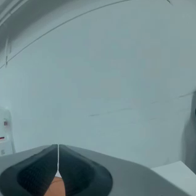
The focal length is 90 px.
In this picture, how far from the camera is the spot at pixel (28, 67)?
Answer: approx. 90.4 cm
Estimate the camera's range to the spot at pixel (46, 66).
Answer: approx. 85.8 cm
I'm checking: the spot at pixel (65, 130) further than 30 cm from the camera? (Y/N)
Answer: Y
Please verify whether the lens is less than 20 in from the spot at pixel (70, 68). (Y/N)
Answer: N
